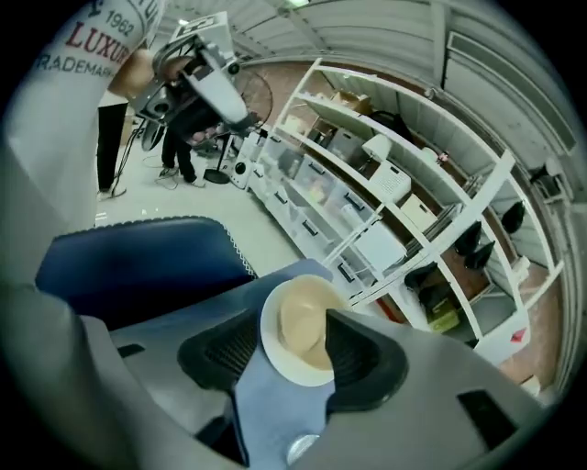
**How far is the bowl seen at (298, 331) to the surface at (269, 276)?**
3.7 inches

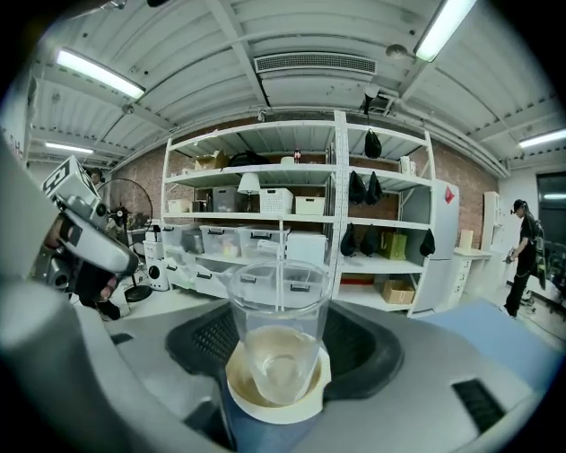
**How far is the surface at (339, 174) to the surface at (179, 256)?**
70.2 inches

